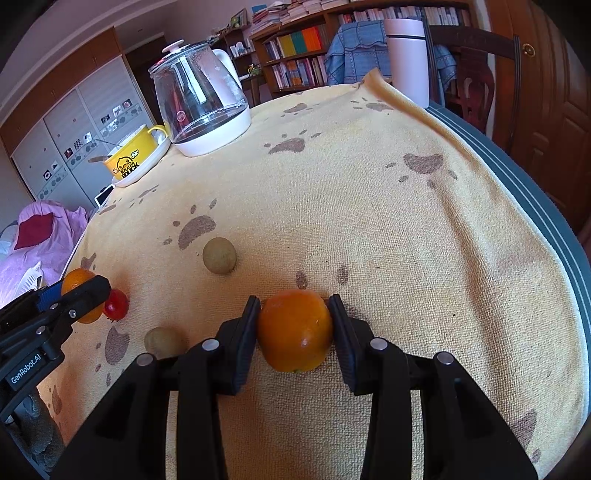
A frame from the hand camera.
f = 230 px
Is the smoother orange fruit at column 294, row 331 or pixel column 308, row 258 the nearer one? It's the smoother orange fruit at column 294, row 331.
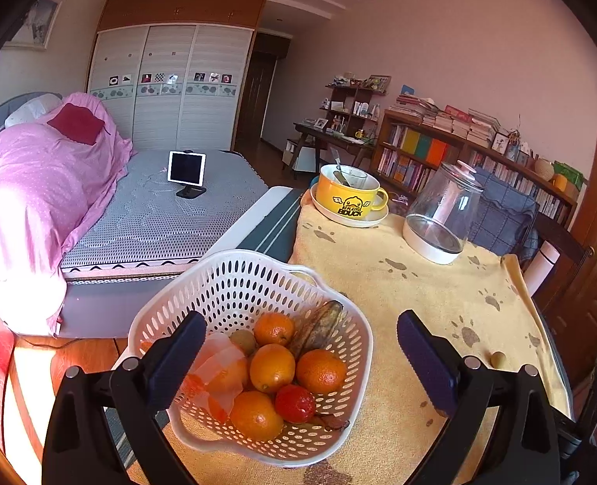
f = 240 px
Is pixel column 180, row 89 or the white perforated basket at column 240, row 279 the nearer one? It's the white perforated basket at column 240, row 279.
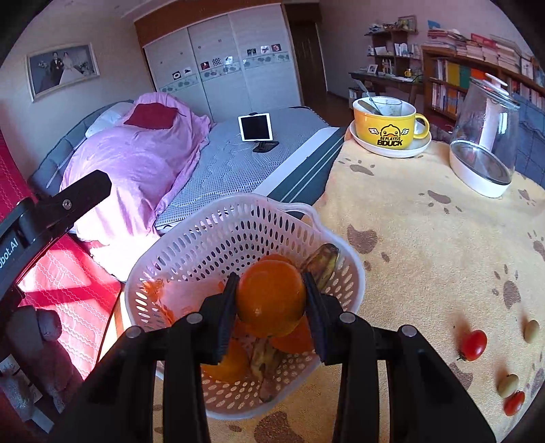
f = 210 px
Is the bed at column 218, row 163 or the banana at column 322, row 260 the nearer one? It's the banana.
